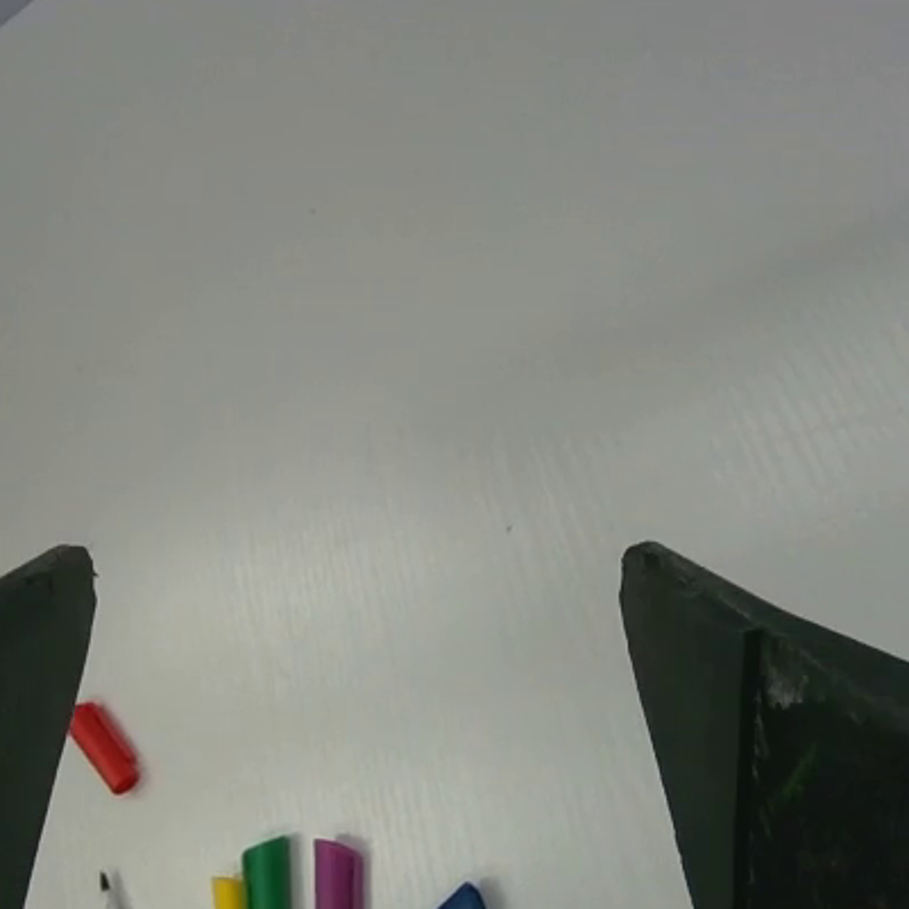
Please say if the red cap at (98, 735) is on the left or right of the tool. left
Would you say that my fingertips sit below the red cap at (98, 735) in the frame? no
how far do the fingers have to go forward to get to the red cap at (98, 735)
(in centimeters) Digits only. 5.3
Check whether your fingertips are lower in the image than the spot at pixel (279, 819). no
